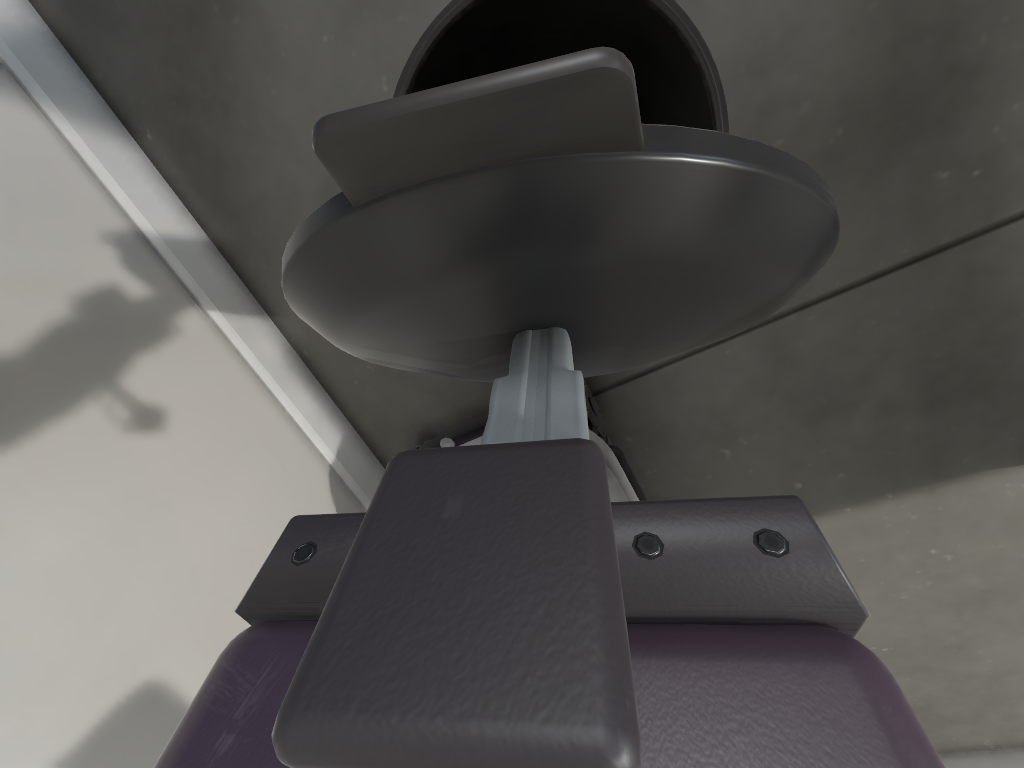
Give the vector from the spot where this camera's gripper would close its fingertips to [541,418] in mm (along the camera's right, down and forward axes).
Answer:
(-5, 19, -49)

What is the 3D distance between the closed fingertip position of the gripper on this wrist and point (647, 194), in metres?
0.07

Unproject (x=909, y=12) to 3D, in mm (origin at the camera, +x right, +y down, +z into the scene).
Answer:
(466, -436, 477)

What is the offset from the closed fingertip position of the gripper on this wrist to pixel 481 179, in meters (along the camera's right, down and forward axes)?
(-0.020, -0.041, -0.057)

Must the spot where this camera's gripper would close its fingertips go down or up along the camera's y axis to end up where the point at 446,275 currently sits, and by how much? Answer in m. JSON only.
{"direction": "up", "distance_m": 0.023}

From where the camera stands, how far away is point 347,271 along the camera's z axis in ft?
0.42

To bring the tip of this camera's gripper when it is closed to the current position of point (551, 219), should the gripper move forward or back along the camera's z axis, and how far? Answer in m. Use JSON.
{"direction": "back", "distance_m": 0.052}

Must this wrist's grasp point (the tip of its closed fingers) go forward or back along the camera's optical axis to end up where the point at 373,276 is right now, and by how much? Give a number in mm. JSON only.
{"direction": "back", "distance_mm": 31}

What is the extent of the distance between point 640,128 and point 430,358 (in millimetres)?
124

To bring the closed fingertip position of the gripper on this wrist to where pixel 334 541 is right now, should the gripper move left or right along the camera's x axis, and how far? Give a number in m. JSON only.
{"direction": "left", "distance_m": 0.046}

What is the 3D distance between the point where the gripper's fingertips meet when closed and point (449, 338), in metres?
0.04

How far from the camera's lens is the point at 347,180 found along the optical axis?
101mm

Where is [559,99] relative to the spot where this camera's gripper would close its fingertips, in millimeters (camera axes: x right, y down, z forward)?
(-3, -47, -77)

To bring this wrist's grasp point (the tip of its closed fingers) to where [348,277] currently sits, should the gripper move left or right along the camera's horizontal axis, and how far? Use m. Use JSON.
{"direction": "left", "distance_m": 0.066}

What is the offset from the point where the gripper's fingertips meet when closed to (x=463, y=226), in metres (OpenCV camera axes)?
(-0.026, -0.033, -0.049)

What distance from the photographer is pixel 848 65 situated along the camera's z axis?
19.84 inches

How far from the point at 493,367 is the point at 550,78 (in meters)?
0.13

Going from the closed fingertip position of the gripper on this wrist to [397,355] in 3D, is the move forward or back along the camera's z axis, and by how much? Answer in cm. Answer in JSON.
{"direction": "forward", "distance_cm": 3.3}

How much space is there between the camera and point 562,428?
0.10 metres

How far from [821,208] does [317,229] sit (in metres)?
0.15
